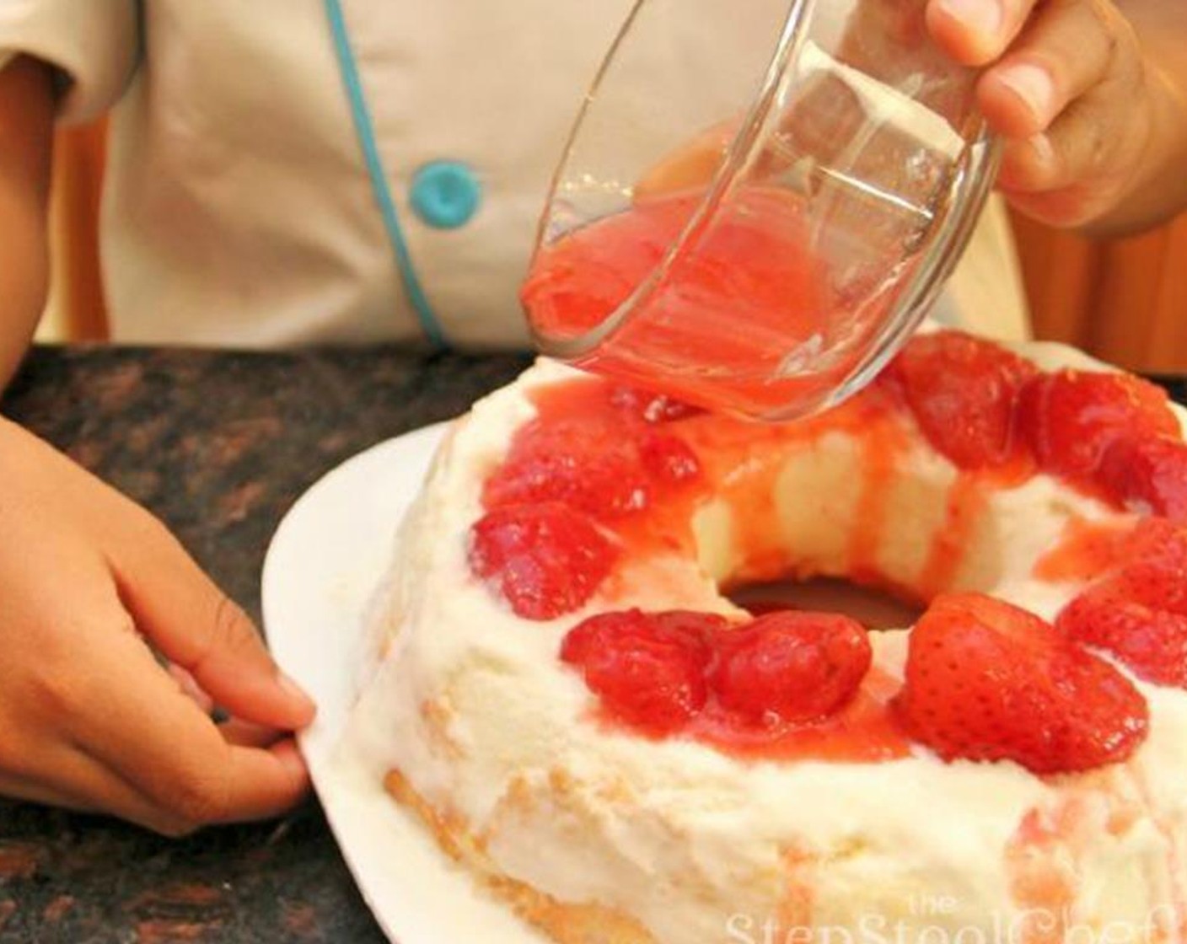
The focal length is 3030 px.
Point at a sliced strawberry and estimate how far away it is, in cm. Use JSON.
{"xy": [1014, 691], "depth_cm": 48.4}
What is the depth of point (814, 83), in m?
0.47
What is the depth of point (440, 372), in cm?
66.3
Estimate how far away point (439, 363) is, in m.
0.67
